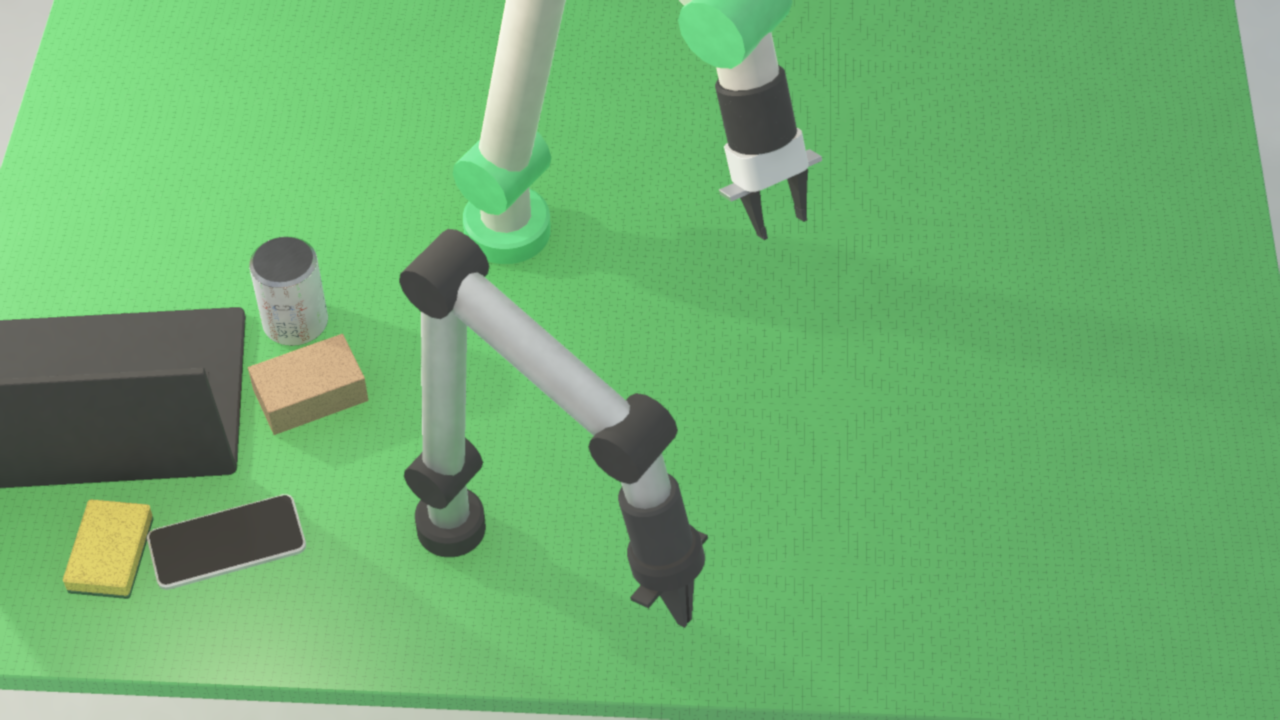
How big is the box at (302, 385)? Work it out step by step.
True size ~ 11.3 cm
Endpoints: (259, 401), (358, 365)
Size in pixels = sqrt((358 - 259)**2 + (401 - 365)**2) = 105 px
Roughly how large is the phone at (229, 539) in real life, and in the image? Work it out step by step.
True size ~ 15.6 cm
Endpoints: (152, 561), (299, 521)
Size in pixels = sqrt((299 - 152)**2 + (561 - 521)**2) = 152 px
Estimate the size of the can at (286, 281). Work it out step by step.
True size ~ 12.4 cm
Endpoints: (278, 237), (299, 344)
Size in pixels = sqrt((299 - 278)**2 + (344 - 237)**2) = 109 px
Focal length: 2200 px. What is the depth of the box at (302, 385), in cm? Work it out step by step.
Distance = focal length * true size / size in pixels = 2200 * 11.3 / 105 = 236.8 cm
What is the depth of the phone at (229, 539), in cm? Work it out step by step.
Distance = focal length * true size / size in pixels = 2200 * 15.6 / 152 = 225.8 cm
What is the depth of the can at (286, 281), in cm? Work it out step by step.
Distance = focal length * true size / size in pixels = 2200 * 12.4 / 109 = 250.3 cm
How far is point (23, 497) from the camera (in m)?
2.347
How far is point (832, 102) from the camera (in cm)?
270.3
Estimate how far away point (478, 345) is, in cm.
247.1
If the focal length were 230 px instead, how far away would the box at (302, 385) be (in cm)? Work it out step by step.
Distance = focal length * true size / size in pixels = 230 * 11.3 / 105 = 24.8 cm
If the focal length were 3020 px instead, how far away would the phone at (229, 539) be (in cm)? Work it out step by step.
Distance = focal length * true size / size in pixels = 3020 * 15.6 / 152 = 309.9 cm
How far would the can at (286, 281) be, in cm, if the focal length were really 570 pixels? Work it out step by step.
Distance = focal length * true size / size in pixels = 570 * 12.4 / 109 = 64.8 cm
